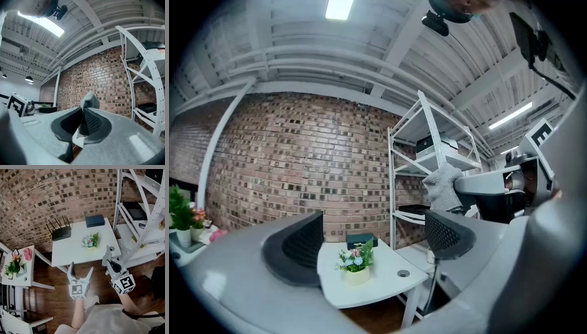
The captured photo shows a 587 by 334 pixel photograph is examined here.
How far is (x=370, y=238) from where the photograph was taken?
0.681 m
